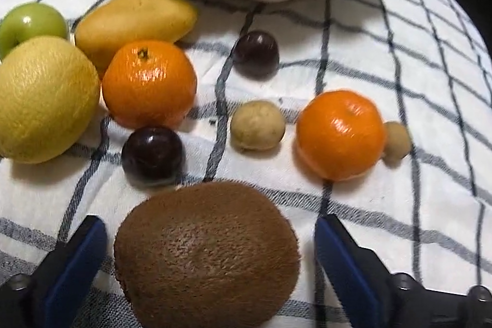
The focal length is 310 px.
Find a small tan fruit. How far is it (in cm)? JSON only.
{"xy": [258, 126], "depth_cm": 14.3}
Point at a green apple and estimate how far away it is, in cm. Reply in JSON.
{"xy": [31, 30], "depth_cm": 14.3}
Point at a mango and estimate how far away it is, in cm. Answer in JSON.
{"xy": [136, 22], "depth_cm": 16.0}
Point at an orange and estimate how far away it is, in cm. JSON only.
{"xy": [149, 83], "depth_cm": 13.6}
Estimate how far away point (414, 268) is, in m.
0.12
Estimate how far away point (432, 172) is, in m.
0.15
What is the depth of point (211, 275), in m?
0.08
